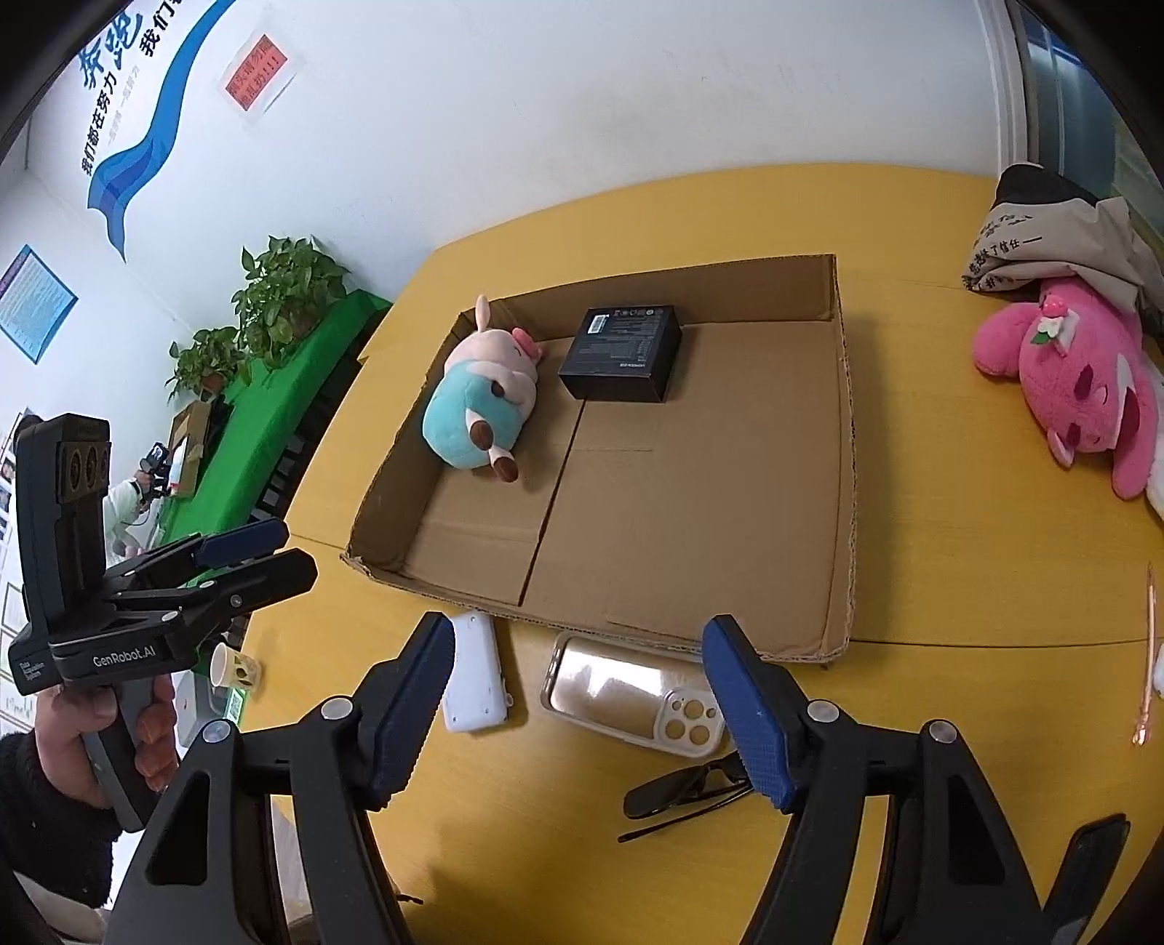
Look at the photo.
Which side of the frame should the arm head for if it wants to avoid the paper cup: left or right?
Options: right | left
right
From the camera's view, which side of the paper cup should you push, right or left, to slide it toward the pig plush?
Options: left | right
left
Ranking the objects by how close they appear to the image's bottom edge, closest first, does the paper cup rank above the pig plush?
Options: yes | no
yes
